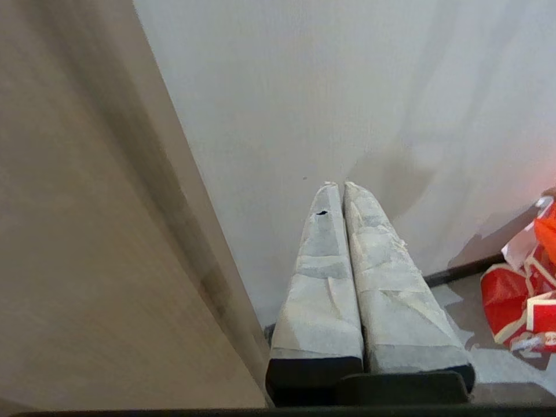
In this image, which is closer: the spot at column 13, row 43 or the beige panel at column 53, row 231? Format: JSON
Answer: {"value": "spot at column 13, row 43"}
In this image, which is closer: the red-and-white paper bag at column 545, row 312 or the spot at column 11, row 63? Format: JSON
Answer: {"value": "spot at column 11, row 63"}
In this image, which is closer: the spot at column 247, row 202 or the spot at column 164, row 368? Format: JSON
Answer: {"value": "spot at column 164, row 368"}
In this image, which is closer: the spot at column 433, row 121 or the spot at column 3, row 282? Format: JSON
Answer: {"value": "spot at column 3, row 282"}
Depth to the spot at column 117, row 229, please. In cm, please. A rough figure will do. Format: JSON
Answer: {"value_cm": 20}
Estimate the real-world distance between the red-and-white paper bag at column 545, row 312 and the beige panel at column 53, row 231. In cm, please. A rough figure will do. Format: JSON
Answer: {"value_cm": 66}
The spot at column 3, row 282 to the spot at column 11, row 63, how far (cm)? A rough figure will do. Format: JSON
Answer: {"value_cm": 13}
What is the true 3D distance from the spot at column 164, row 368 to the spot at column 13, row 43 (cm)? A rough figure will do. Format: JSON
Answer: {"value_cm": 30}
